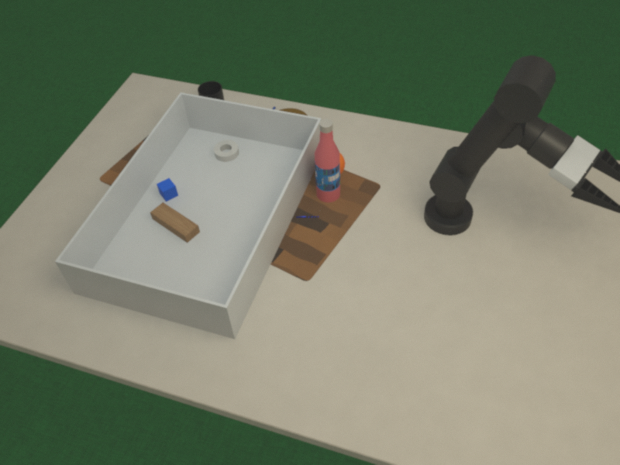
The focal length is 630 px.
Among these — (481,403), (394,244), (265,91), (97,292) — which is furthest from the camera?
(265,91)

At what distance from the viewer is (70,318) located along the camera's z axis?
1388mm

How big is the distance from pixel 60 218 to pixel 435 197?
93.5 cm

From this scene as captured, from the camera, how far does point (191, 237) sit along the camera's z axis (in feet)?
4.94

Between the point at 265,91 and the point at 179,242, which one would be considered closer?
the point at 179,242

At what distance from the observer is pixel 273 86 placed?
337.4 cm

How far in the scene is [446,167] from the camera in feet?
4.50

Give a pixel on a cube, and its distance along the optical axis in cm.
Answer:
(167, 189), 157.6 cm

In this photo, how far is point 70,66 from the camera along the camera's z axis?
3.58 meters

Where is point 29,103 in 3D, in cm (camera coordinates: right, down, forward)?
(-150.4, -69.3, 337.5)

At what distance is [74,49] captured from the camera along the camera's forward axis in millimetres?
3692

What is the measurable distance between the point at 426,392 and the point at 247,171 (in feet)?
2.45

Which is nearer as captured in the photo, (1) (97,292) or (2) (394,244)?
(1) (97,292)

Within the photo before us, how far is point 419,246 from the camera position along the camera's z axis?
147.2cm

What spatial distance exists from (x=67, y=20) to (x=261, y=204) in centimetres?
298.0

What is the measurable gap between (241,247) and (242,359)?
0.973 ft

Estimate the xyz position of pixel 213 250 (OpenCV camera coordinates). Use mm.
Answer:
(-228, 43, 1488)

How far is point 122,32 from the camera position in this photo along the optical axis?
12.407 feet
